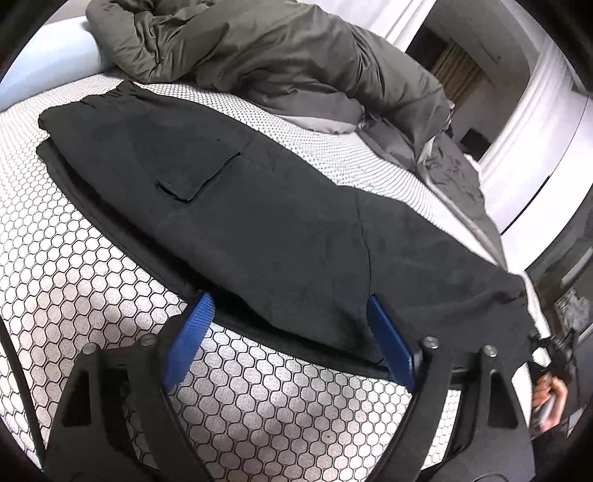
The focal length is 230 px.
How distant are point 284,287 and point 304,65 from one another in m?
0.502

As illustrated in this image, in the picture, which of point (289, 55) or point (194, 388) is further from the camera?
point (289, 55)

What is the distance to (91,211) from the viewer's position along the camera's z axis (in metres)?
0.111

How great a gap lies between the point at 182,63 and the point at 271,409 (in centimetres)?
54.5

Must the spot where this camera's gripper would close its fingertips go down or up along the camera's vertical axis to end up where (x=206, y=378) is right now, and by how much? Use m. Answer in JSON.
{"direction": "down", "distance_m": 0.034}

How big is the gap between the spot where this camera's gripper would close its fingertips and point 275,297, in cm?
0.7

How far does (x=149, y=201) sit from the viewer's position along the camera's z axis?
0.125m

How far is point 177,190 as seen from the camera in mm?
136

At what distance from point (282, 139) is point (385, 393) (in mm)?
360

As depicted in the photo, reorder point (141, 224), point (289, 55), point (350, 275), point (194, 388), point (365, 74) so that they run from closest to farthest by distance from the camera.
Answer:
point (194, 388)
point (141, 224)
point (350, 275)
point (289, 55)
point (365, 74)

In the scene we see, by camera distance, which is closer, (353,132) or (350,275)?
(350,275)

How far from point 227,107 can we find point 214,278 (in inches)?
14.62

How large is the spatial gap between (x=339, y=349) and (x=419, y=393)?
84 millimetres

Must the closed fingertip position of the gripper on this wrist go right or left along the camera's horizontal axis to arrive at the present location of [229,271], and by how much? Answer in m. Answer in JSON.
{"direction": "left", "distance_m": 0.033}

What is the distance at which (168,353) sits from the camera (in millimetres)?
65

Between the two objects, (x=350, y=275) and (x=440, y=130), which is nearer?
(x=350, y=275)

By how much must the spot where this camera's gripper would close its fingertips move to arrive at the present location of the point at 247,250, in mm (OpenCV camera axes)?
(-25, -27, 10)

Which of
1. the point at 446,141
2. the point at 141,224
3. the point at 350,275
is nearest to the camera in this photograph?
the point at 141,224

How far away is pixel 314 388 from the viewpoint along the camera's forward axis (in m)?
0.111

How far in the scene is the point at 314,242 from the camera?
170mm

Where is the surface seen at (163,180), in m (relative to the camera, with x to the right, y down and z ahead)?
(-0.084, -0.039, 0.135)

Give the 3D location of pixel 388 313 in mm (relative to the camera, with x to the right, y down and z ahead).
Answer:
(48, 36, 98)

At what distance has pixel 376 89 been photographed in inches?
22.32

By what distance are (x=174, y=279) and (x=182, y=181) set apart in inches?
2.64

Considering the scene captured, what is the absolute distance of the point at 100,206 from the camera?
0.378 feet

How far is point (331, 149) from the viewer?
1.390 ft

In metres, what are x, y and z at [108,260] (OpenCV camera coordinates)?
(-0.105, 0.013, 0.103)
